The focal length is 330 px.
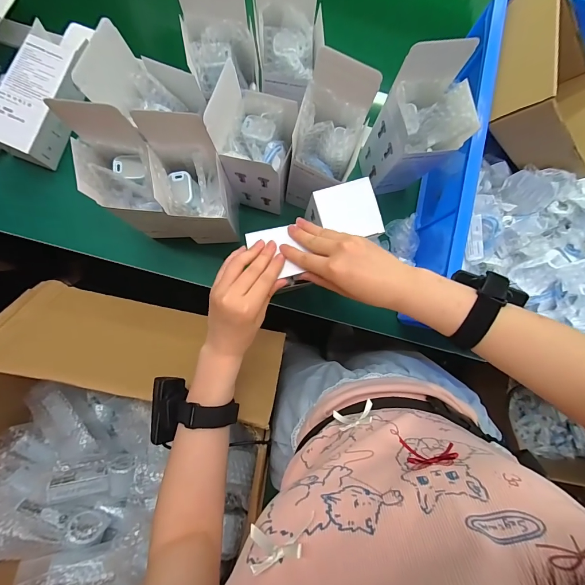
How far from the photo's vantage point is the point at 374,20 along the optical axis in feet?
2.58

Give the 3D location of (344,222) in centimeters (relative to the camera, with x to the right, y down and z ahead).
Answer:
(6.2, -8.3, 39.0)

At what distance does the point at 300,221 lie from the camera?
0.38m

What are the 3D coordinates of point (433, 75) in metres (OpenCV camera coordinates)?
(0.156, -0.240, 0.361)

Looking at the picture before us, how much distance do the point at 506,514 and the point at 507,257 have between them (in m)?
0.45

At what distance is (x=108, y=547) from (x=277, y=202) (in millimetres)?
655

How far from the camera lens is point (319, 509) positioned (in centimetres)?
21.0

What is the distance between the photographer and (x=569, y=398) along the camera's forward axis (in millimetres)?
264

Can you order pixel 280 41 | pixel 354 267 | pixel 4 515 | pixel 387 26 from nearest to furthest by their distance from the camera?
pixel 354 267, pixel 280 41, pixel 4 515, pixel 387 26

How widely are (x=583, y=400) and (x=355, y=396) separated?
0.667ft

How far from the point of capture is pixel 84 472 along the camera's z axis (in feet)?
2.02

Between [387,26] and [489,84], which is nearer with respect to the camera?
[489,84]

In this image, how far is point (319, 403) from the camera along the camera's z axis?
0.41 m

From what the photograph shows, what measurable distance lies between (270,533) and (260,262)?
23.4 centimetres

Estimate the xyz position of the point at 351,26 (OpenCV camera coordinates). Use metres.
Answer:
(0.146, -0.657, 0.805)

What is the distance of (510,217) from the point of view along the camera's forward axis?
0.49m

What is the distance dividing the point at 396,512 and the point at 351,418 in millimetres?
139

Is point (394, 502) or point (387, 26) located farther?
point (387, 26)

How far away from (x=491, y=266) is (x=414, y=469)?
404 mm

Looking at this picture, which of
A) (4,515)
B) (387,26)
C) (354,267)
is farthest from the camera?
(387,26)

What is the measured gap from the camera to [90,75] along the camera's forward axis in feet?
1.02

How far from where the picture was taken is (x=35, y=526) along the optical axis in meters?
0.57

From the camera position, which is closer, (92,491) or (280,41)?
(280,41)
